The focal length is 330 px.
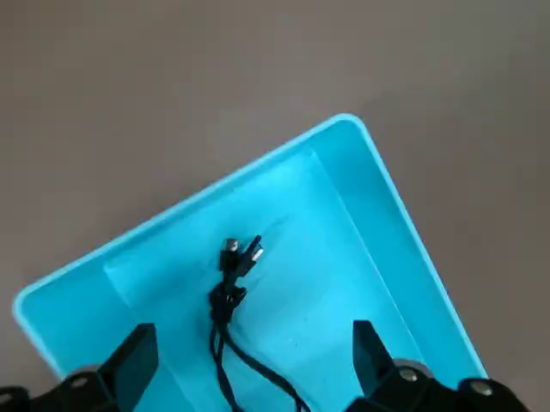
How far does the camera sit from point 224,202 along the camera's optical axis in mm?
302

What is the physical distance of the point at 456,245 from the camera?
1.097 ft

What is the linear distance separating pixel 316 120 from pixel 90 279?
23.7cm

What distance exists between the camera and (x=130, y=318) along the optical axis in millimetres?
296

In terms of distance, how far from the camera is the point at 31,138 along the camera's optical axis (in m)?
0.28

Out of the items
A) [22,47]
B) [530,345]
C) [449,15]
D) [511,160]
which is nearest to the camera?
[22,47]

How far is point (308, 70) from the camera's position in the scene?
300 millimetres

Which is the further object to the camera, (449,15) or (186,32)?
(449,15)

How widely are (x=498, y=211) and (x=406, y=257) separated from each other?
6.19 inches

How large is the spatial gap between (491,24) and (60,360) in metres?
0.45

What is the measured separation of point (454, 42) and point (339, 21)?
0.11 meters

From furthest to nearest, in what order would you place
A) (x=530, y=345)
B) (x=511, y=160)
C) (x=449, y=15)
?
(x=530, y=345)
(x=511, y=160)
(x=449, y=15)

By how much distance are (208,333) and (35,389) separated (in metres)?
0.16

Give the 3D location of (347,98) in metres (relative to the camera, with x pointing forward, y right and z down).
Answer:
(0.307, 0.066, -0.101)

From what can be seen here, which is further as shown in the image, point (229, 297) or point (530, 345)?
point (530, 345)

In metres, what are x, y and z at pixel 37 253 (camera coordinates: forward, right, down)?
(0.286, -0.207, 0.040)

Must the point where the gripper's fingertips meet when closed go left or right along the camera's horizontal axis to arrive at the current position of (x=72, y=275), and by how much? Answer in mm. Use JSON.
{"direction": "left", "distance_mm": 131}

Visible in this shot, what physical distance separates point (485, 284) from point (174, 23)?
39.1 centimetres

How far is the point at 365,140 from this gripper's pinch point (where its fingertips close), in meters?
0.13

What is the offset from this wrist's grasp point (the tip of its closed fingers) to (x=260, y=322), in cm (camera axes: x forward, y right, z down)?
(16.1, -0.6, 5.5)

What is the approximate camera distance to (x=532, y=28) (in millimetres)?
323

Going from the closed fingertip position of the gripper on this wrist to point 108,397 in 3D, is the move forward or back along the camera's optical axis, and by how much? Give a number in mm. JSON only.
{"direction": "back", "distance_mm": 69}

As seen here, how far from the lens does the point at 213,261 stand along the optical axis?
0.31 m

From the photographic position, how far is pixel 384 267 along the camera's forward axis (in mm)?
307

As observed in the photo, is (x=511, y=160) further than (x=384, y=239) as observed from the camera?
Yes

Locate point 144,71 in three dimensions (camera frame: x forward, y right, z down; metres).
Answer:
(0.284, -0.113, -0.117)

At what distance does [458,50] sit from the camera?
316 mm
